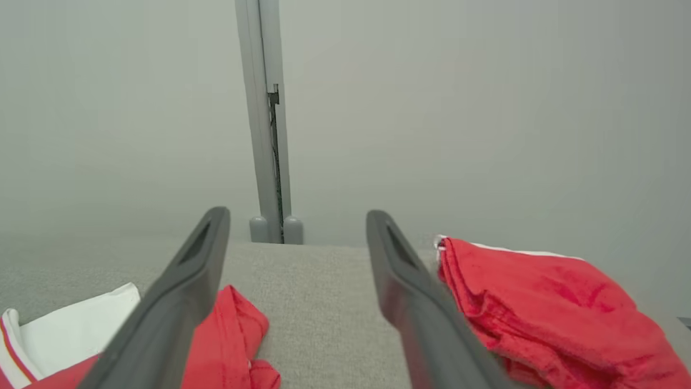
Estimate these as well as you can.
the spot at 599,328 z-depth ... 25.1 cm
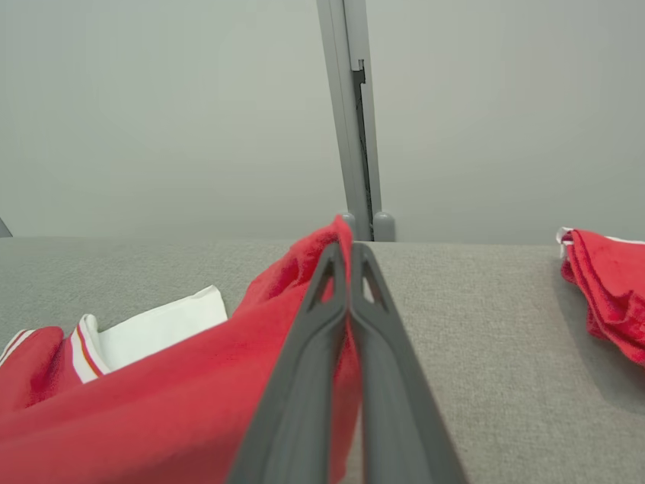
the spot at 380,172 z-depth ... 61.4 cm
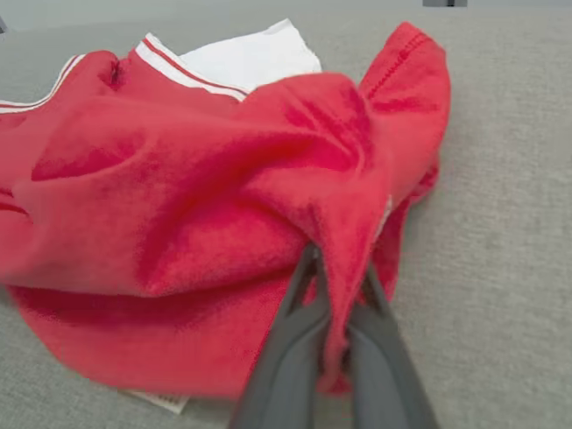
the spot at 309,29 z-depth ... 34.7 cm
